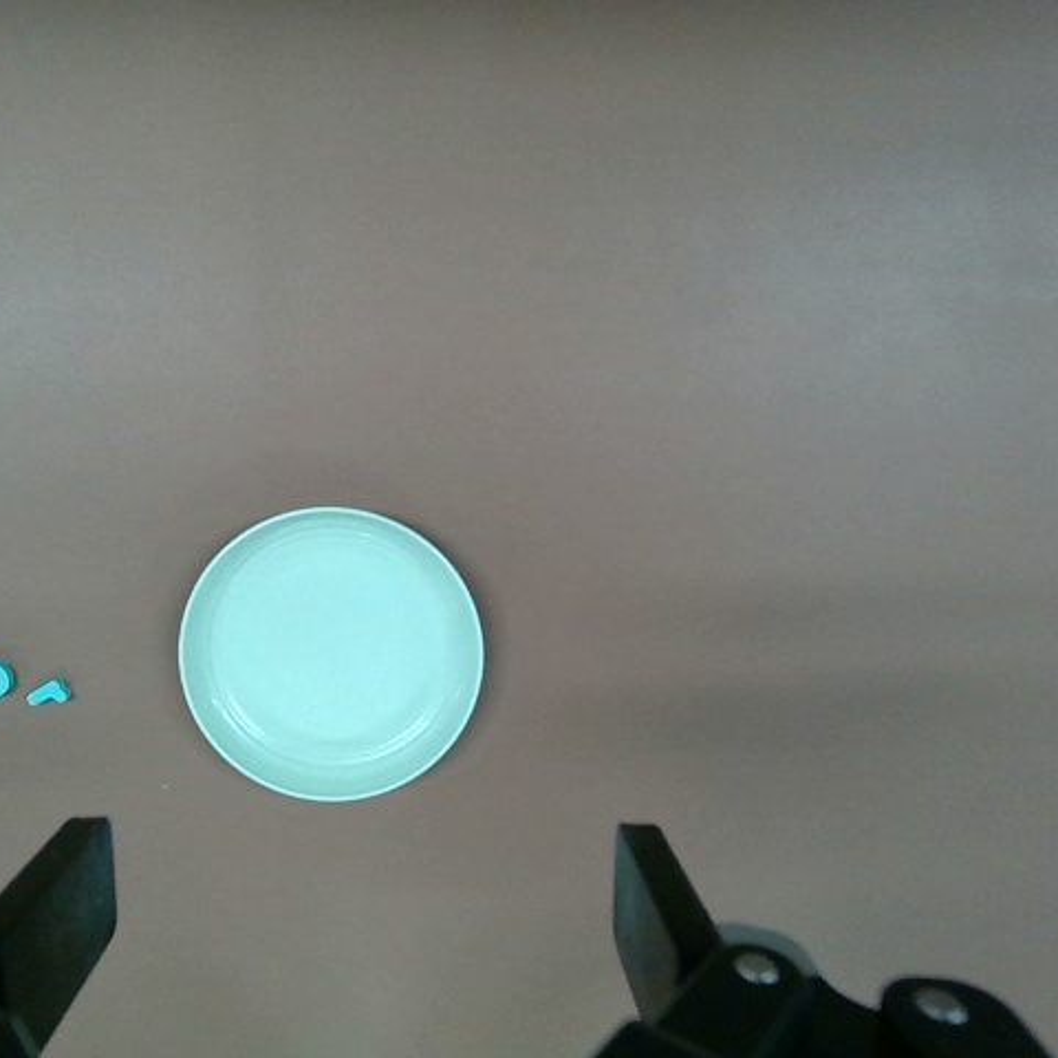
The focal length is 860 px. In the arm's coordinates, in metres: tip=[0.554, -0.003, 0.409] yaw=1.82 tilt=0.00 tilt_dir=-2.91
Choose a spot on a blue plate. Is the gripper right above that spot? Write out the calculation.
Blue plate: at (331, 629)
Going straight down, the gripper lands at: (406, 555)
Error right in the picture: about -0.050 m
Error up in the picture: about -0.050 m
Picture right, in the arm's axes = (cos(yaw), sin(yaw)) = (cos(1.82), sin(1.82)) = (-0.247, 0.969)
Picture up, in the arm's axes = (-sin(yaw), cos(yaw)) = (-0.969, -0.247)
Move = error right * picture right + error up * picture up = -0.050 * (-0.247, 0.969) + (-0.050) * (-0.969, -0.247) = (0.061, -0.036) m
Target = tip + move = (0.554, -0.003) + (0.061, -0.036) = (0.615, -0.039) m
Distance to move = sqrt(0.061^2 + (-0.036)^2) = 0.071 m
Lined up (within 0.02 m)? 0.071 >= 0.02, so no
